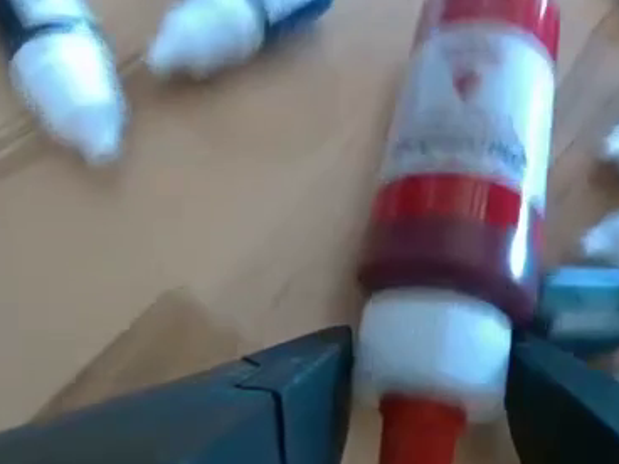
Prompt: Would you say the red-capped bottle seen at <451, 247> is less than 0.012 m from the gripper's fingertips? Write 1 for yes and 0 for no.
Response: 0

